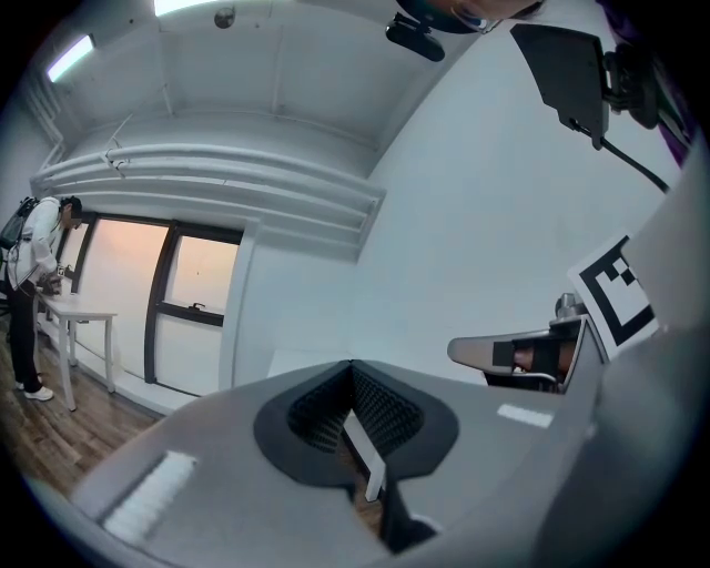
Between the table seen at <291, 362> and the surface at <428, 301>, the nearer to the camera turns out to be the surface at <428, 301>.
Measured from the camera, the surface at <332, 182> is 116 cm away.
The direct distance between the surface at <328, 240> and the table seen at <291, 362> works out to 112 cm.
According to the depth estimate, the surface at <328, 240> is 159 cm from the camera.
